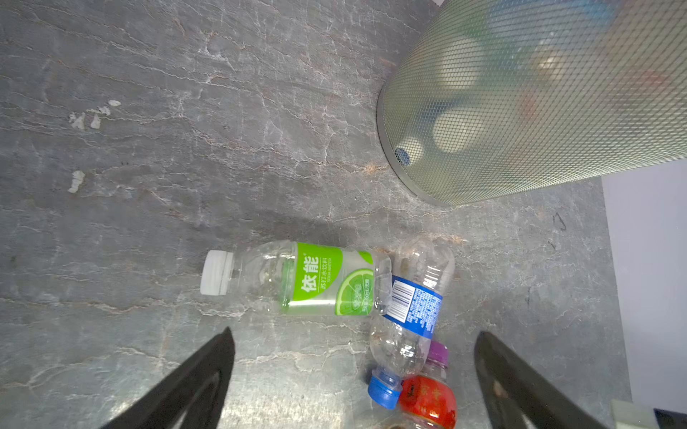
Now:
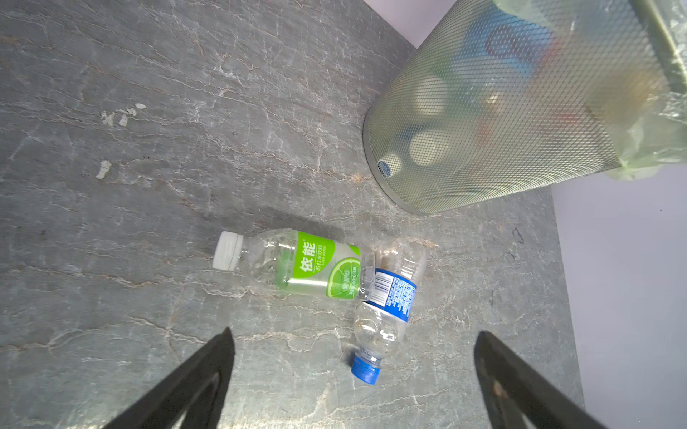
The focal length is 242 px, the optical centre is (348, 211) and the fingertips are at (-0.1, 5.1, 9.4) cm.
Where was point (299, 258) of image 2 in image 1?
[300, 276]
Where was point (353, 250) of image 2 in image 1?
[365, 259]
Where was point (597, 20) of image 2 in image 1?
out of view
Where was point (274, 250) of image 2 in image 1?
[273, 266]
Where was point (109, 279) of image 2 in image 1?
[91, 307]
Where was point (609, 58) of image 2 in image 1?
out of view
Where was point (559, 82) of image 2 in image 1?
[659, 28]
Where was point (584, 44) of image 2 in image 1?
out of view
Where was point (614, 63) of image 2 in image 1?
out of view
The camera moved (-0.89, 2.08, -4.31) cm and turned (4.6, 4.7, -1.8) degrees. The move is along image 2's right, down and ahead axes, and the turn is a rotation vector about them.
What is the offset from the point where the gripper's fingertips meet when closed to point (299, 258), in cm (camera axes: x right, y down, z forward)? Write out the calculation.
In image 1: (300, 276)
Lens distortion: small
With the camera's turn undone = (300, 276) rotated by (-4.6, -4.7, 1.8) degrees = (275, 297)
Shift in y = 297 - 258 = 39 px
Pixels from centre = 297 - 211 = 86 px
Depth = (focal length * move down - pixels from centre * move ahead) / shift = (242 * 2.08 - 86 * (-4.31)) / 39 = (503.36 - (-370.66)) / 39 = 874.02 / 39 = 22.4 cm
Right of the camera ≈ -4.5 cm
Down from the camera ≈ 4.1 cm
Offset = (right, down, depth) - fingertips = (-4.5, 4.1, 22.4) - (-0.1, 5.1, 9.4) = (-4.4, -1.0, 13.0) cm
Would the fingertips close on that exact spot? no
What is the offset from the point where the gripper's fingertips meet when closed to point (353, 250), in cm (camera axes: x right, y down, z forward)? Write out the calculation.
In image 1: (365, 259)
Lens distortion: small
With the camera's turn undone = (365, 259) rotated by (-4.6, -4.7, 1.8) degrees = (343, 280)
Shift in y = 280 - 250 = 30 px
Pixels from centre = 280 - 211 = 69 px
Depth = (focal length * move down - pixels from centre * move ahead) / shift = (242 * 2.08 - 69 * (-4.31)) / 30 = (503.36 - (-297.39)) / 30 = 800.75 / 30 = 26.7 cm
Right of the camera ≈ 0.6 cm
Down from the camera ≈ 4.1 cm
Offset = (right, down, depth) - fingertips = (0.6, 4.1, 26.7) - (-0.1, 5.1, 9.4) = (0.7, -1.0, 17.3) cm
Would the fingertips close on that exact spot? no
